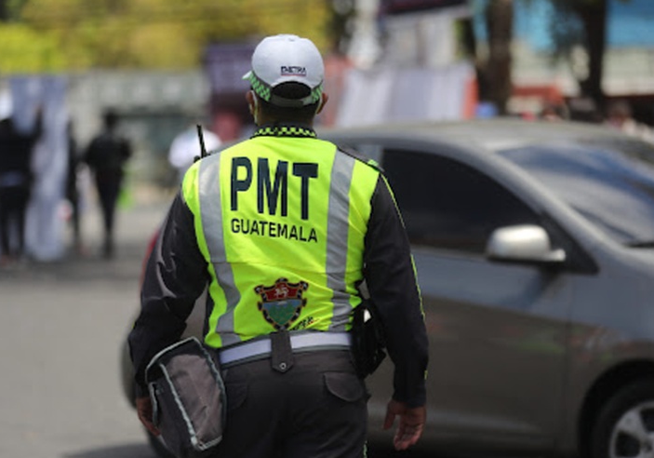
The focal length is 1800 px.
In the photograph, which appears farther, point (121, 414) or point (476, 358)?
point (121, 414)

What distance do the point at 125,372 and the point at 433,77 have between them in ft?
44.2

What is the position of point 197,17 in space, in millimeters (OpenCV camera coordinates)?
(-4476, -7325, 62180)

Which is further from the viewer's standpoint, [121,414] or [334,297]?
[121,414]

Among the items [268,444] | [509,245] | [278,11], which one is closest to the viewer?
[268,444]

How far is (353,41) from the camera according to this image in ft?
137

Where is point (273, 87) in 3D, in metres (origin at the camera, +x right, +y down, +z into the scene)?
(-0.13, -0.34, 4.38)

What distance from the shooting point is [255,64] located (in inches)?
174

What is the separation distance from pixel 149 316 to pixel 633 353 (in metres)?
2.83

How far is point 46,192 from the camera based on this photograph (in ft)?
72.3

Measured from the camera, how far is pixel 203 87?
62.9m

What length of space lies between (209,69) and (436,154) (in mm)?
22508

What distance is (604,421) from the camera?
6736 mm

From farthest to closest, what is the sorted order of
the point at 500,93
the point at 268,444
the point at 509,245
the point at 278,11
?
the point at 278,11, the point at 500,93, the point at 509,245, the point at 268,444

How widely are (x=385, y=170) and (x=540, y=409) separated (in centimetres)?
134

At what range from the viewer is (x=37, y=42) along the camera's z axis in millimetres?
67964

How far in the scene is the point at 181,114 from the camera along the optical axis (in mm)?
65015

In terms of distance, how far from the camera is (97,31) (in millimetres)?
71465

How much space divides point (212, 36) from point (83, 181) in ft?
123

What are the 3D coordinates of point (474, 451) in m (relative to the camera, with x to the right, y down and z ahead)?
(0.59, 0.89, 7.20)

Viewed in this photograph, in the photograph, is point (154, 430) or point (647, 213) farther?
point (647, 213)

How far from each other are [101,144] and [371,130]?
15.0 metres

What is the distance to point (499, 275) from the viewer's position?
710cm
